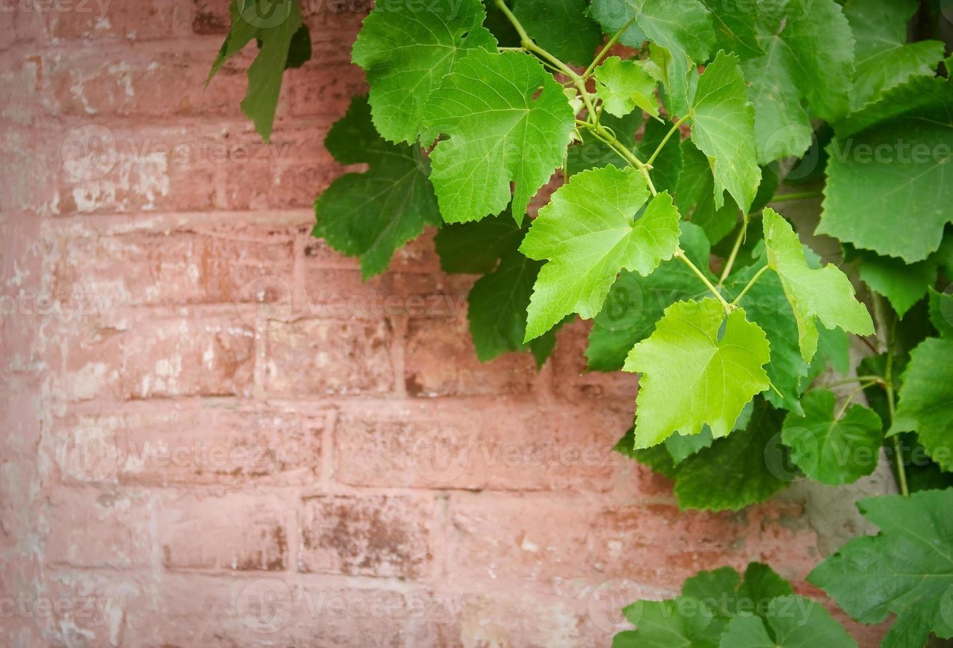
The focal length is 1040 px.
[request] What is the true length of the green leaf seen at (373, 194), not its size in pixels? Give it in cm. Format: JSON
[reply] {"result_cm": 13.5}
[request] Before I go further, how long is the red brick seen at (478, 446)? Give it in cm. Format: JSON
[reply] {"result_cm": 24.9}
